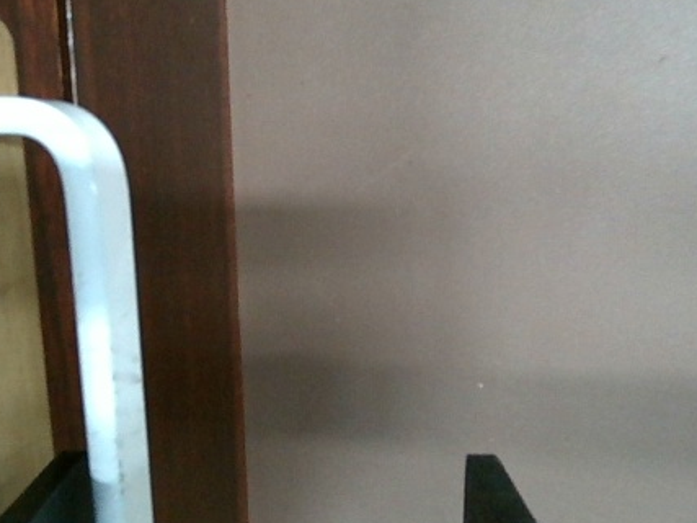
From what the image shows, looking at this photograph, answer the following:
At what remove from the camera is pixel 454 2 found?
24.2cm

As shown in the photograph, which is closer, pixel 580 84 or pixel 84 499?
pixel 84 499

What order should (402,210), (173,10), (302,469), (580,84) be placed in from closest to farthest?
(173,10), (580,84), (402,210), (302,469)

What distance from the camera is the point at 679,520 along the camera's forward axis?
0.853ft

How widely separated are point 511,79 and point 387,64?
0.158 feet

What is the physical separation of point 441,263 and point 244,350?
0.098m

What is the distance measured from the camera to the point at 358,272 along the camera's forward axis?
10.62 inches

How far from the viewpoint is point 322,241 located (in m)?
0.270

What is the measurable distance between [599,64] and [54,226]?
19.6cm

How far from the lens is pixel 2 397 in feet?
0.444

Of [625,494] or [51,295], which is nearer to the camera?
[51,295]

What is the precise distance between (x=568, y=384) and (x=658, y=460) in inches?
1.79

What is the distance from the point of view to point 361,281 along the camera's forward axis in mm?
270

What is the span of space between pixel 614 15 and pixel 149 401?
0.211 m

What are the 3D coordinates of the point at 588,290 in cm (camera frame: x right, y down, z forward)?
(9.3, 1.1, 25.1)

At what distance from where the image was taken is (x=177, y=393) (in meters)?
0.222

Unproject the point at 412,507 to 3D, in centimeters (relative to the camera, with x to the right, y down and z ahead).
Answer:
(2.8, 10.9, 28.4)

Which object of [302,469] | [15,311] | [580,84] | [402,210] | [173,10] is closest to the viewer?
[15,311]

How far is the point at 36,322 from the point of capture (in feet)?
0.477

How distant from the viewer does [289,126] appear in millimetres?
264

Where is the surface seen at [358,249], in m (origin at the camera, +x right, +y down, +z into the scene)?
(0.004, -0.005, 0.268)

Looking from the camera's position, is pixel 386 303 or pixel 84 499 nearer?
pixel 84 499

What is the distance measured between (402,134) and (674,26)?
0.104m
